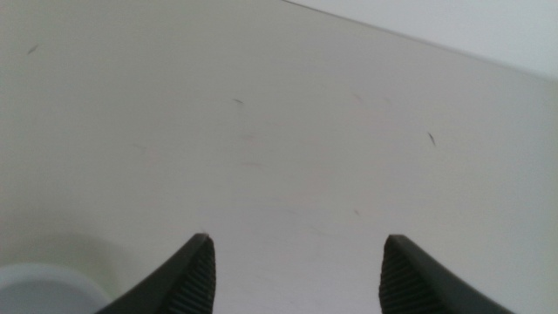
In the plane at right angles to the fingers, the tool must move to align with the white bowl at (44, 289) by 209 millimetres to the left and 152 millimetres down.
In camera coordinates, the white bowl has a depth of 343 millimetres.
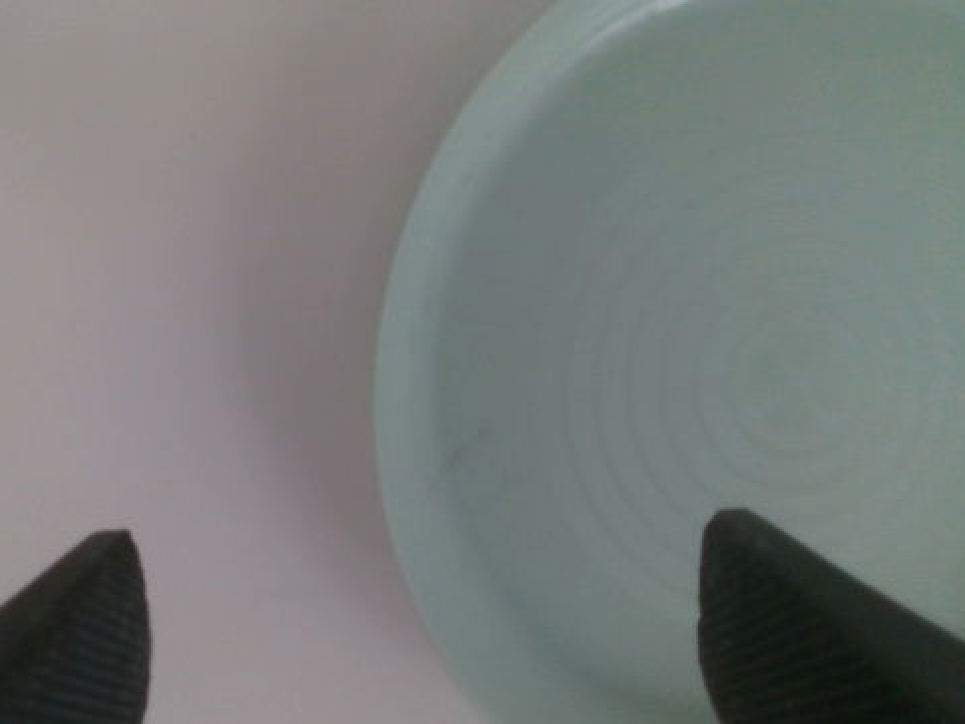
In the plane at right angles to the fingers, the tool must move to align with the mint green bowl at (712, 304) by 60 millimetres to the right and 12 millimetres up.
In camera coordinates, the mint green bowl has a depth of 188 millimetres.
